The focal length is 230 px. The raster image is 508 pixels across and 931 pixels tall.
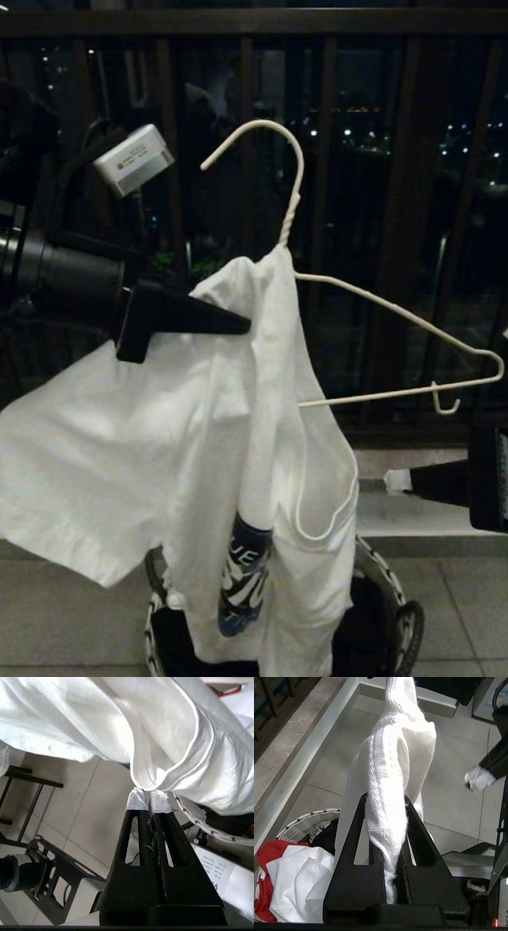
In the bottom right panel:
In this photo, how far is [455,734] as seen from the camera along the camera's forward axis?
138.0 centimetres

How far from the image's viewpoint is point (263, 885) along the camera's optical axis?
524mm

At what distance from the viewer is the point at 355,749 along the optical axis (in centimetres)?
122.6

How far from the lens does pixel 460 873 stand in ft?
2.366

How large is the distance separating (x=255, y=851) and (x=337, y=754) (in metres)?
0.620

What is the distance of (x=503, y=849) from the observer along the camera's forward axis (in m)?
0.529

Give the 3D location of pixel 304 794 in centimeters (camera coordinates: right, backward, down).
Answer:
(-35.8, -105.0, -4.3)

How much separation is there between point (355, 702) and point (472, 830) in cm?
99.5

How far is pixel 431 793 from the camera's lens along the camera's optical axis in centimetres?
115.3

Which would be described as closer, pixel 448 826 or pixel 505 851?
pixel 505 851

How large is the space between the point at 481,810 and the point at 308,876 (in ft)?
3.028

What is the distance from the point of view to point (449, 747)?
1322 millimetres

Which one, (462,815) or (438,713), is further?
(438,713)

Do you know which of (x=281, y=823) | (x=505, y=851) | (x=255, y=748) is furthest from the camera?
(x=281, y=823)

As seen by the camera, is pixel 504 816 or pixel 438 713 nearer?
pixel 504 816

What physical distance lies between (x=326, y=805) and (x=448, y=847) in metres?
0.574

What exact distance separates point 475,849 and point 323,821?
20.00 inches

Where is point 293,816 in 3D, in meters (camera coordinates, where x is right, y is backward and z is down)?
(-0.389, -0.993, 0.057)

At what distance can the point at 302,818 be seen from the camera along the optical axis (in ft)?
2.069

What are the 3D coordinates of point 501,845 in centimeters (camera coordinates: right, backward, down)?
(27.6, -54.2, 9.5)

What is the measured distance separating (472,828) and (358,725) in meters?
0.824

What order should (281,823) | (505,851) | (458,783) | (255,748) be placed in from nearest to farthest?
(505,851) < (255,748) < (281,823) < (458,783)

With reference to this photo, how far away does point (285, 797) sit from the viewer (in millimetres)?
937
